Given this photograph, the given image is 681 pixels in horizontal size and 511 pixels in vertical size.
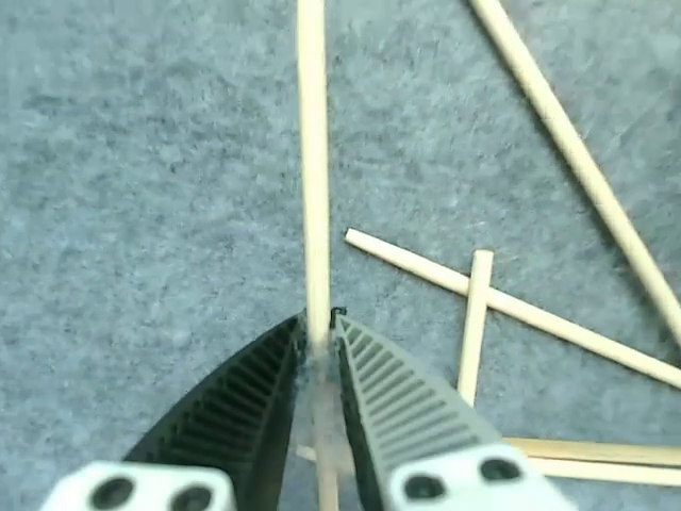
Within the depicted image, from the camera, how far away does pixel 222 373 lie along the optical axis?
0.106 metres

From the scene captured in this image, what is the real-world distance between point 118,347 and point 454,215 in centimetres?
11.6

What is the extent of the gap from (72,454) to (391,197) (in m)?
0.139

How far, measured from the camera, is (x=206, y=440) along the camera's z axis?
0.088 metres

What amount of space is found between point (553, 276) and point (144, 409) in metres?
0.141

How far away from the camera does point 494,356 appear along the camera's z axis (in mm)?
158

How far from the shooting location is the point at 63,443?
0.164 meters

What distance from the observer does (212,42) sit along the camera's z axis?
5.30 inches

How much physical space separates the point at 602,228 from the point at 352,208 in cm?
7.7

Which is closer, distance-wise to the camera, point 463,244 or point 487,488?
point 487,488

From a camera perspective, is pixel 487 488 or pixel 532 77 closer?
pixel 487 488

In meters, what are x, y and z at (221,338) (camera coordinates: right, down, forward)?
(-0.039, 0.027, 0.156)

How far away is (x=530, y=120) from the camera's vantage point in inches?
5.53

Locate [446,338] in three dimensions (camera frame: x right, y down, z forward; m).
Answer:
(0.034, 0.027, 0.156)

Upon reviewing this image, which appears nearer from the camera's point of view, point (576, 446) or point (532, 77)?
point (532, 77)

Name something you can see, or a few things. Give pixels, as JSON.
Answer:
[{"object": "pale wooden chopstick", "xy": [312, 160]}]

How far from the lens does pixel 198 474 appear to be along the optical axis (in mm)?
74

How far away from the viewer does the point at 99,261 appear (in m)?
0.150
